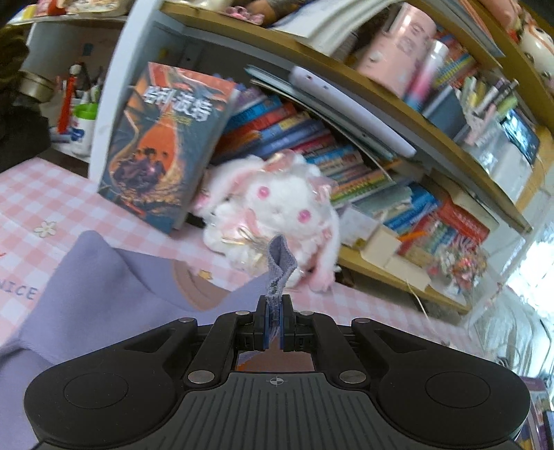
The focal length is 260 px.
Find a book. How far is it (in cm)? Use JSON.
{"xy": [173, 119], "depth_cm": 31.5}
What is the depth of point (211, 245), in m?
0.366
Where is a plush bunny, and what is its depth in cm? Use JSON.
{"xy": [249, 200], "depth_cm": 34.3}
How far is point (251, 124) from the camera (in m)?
0.420
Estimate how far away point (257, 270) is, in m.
0.362
